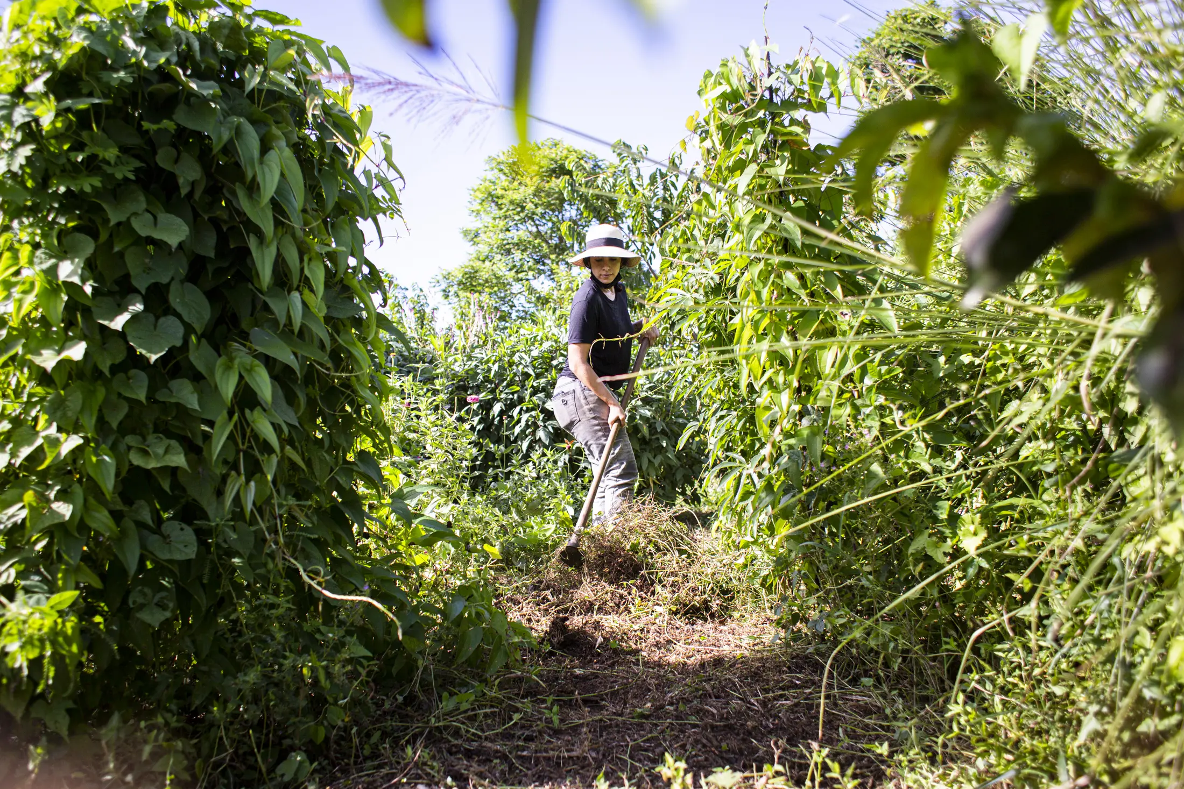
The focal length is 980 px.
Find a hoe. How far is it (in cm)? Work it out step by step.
Position in the image: (580, 524)
Edge pixels: (566, 564), (644, 337)
Apparent size = √((644 − 566)² + (564 − 337)²) = 240 px
True size ≈ 104.8 cm
Depth = focal length × true size ÷ apparent size = 980 × 104.8 ÷ 240 = 427.9 cm
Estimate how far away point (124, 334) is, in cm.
255.2
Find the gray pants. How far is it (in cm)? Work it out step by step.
Position in the image: (593, 443)
Edge pixels: (567, 378), (623, 503)
Apparent size = √((623 − 567)² + (503 − 378)²) = 137 px
True size ≈ 68.9 cm
Depth = focal length × true size ÷ apparent size = 980 × 68.9 ÷ 137 = 492.9 cm
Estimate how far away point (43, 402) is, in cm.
247.6
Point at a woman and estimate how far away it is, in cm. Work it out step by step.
Position in the image: (596, 364)
Edge pixels: (575, 563), (603, 225)
Apparent size = √((603 − 575)² + (563 − 225)²) = 339 px
True size ≈ 172.0 cm
Depth = focal length × true size ÷ apparent size = 980 × 172.0 ÷ 339 = 497.2 cm
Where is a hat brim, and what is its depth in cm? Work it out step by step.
Position in the image: (607, 253)
Edge pixels: (569, 258), (641, 256)
Apparent size = √((641 − 569)² + (258 − 256)²) = 72 px
True size ≈ 36.1 cm
Depth = focal length × true size ÷ apparent size = 980 × 36.1 ÷ 72 = 491.4 cm
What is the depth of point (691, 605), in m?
3.964
